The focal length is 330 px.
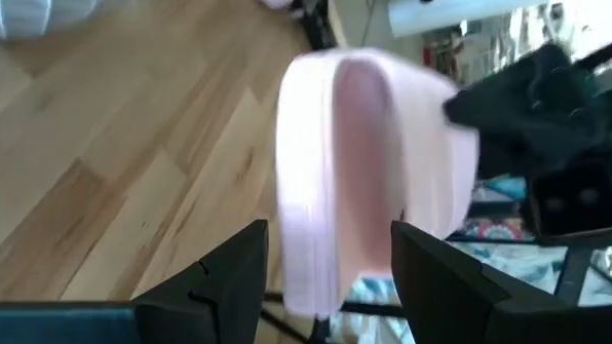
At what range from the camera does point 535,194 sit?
0.230 m

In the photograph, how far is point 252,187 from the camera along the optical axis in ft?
1.236

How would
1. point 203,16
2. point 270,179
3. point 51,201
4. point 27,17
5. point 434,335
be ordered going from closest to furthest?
point 434,335
point 27,17
point 51,201
point 203,16
point 270,179

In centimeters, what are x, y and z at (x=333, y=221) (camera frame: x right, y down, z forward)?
(1.0, 1.8, 12.2)

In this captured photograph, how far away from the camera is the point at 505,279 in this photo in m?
0.067

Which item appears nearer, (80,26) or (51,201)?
(51,201)

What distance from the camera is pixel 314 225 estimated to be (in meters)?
0.121

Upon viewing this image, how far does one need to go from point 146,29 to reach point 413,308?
0.901ft

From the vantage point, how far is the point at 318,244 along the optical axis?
12.1 cm

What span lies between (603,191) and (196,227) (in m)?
0.301

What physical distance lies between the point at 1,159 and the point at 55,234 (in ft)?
0.161

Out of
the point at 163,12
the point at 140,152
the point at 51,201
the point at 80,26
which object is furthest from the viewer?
the point at 163,12

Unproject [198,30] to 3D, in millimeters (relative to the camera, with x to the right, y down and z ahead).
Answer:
(-101, -134, 315)

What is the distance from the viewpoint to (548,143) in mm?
204

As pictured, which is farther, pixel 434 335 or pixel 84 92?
pixel 84 92

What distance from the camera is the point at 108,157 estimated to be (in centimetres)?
22.4

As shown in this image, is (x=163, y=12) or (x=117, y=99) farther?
(x=163, y=12)

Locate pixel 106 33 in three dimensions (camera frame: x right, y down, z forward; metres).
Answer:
(-0.138, -0.096, 0.229)

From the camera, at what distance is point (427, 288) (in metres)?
0.079

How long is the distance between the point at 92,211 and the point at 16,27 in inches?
4.31

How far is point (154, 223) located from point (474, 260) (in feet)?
0.780

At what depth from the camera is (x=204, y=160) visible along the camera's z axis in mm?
310

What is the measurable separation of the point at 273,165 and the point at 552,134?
29.5 centimetres
